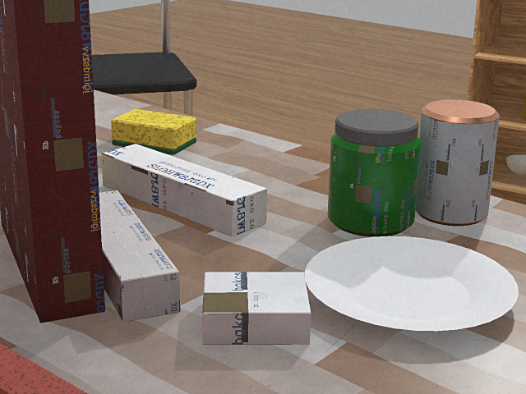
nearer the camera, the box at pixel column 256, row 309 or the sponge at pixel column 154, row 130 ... box
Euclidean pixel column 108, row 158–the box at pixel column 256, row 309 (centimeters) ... 35.3
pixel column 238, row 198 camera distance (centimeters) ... 84.9
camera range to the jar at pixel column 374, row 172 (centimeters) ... 83.3
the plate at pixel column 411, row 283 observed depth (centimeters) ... 76.2
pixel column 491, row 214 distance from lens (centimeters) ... 91.9
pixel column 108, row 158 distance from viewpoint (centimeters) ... 95.8
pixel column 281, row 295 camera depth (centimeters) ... 68.9
